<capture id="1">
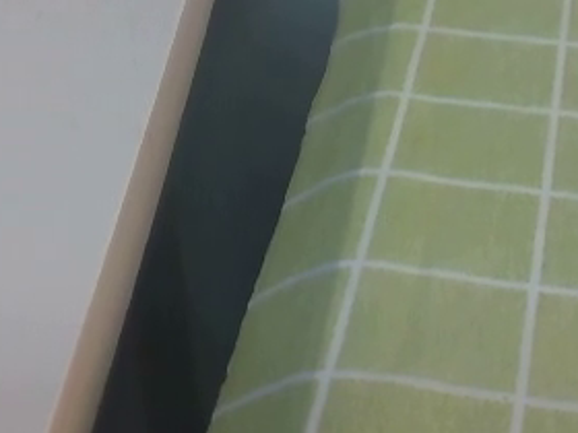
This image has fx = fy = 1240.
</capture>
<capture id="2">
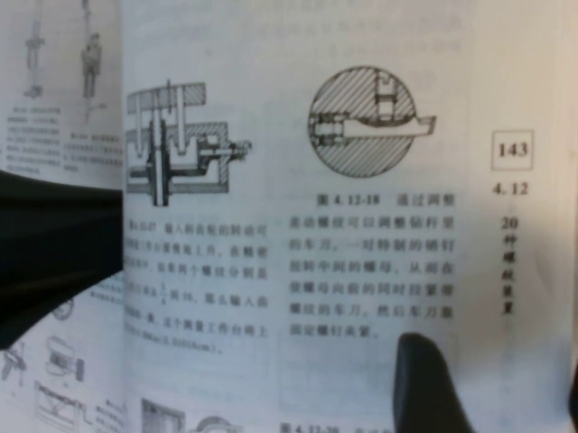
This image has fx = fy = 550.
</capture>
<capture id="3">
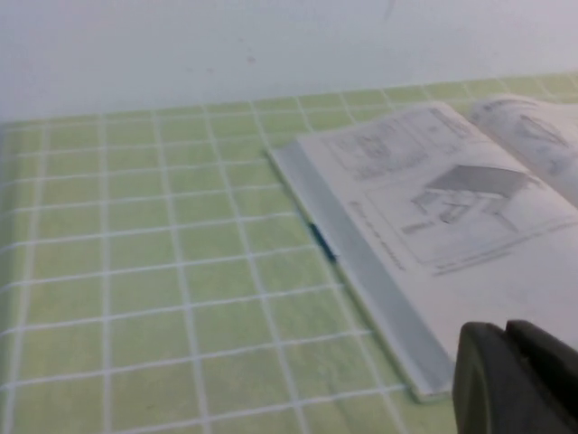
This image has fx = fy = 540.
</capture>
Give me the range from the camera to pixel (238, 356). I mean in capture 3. about 0.312 meters
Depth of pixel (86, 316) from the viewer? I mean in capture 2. about 0.213 meters
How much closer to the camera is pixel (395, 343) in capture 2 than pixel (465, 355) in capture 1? 0.193 meters
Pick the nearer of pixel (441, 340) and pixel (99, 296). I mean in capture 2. pixel (441, 340)
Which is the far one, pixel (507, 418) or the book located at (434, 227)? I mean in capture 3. the book located at (434, 227)
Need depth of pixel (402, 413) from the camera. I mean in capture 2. about 0.084 meters
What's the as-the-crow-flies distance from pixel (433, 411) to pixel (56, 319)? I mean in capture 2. about 0.182 meters
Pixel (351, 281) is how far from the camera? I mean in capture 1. about 0.335 meters
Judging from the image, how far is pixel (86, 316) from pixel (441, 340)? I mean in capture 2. about 0.146 meters
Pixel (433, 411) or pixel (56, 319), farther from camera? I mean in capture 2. pixel (56, 319)
